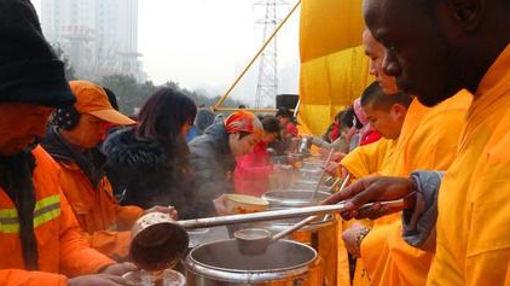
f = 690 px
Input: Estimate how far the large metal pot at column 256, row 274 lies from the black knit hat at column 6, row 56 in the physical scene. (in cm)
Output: 75 cm
